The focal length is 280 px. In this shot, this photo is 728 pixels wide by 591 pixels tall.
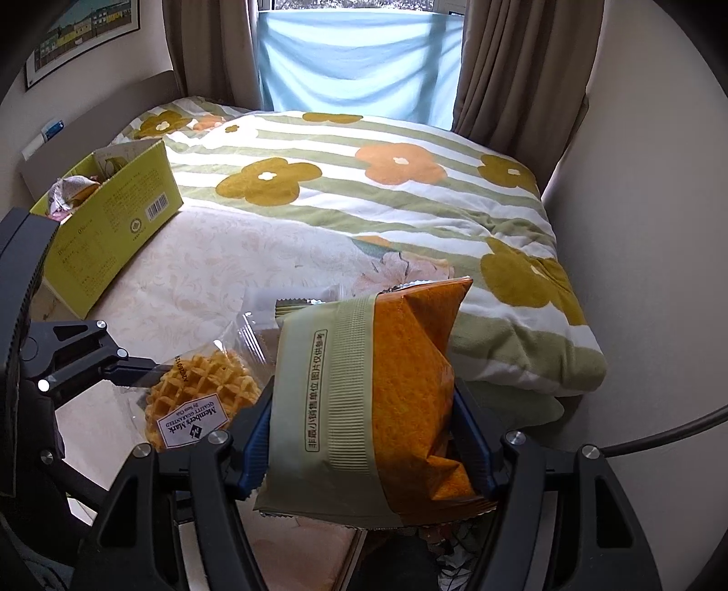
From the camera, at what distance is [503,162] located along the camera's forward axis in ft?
2.599

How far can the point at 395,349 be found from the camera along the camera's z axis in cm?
7.9

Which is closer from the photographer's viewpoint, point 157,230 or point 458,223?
point 157,230

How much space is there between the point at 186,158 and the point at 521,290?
42.98 inches

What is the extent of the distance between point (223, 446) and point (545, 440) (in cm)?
72.2

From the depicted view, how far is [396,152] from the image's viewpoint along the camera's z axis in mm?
755

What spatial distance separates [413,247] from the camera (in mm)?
471

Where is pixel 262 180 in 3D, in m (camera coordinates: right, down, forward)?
(-0.268, -0.339, 0.644)

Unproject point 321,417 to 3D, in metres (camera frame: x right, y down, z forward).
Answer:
(-0.012, 0.030, 0.073)

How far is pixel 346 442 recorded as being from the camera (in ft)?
0.220

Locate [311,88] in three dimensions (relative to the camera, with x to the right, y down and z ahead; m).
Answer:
(-0.263, -1.103, 1.052)

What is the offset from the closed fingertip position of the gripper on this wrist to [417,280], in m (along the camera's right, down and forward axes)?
(0.052, -0.065, 0.141)

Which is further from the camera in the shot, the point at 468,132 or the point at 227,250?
the point at 468,132

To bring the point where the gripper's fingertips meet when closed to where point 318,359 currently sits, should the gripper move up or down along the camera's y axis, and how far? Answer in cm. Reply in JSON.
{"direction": "up", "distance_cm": 2.1}

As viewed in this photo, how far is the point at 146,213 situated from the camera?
26.1 centimetres

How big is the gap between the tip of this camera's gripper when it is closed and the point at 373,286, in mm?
147

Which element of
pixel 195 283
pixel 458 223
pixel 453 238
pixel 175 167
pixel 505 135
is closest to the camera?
pixel 195 283

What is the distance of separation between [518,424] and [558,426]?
17.7 cm

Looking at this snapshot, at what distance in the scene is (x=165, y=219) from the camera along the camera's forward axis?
0.995 feet

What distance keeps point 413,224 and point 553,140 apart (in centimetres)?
85.3

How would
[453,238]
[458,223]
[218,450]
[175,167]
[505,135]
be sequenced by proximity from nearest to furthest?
[218,450] < [453,238] < [458,223] < [175,167] < [505,135]

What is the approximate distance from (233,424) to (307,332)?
0.130ft

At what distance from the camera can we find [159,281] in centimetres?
25.4

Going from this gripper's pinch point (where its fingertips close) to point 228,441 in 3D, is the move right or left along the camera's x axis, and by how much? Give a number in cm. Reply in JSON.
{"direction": "left", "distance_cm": 4.0}

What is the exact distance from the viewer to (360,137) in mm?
800

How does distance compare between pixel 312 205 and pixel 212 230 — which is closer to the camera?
pixel 212 230
